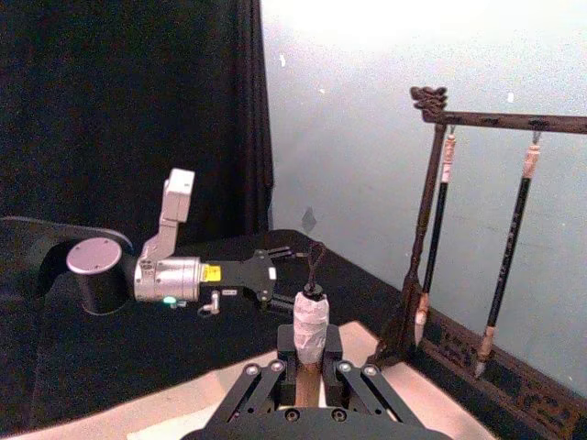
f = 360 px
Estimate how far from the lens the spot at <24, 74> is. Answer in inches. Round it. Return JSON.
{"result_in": 31}

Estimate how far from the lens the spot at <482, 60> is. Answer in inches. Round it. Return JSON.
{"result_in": 20}

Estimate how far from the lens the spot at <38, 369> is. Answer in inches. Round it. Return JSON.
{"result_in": 19}

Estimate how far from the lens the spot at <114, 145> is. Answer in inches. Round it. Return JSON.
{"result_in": 36}

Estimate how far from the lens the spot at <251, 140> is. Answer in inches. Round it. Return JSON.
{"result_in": 41}

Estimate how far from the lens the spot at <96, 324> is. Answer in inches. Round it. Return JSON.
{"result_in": 23}

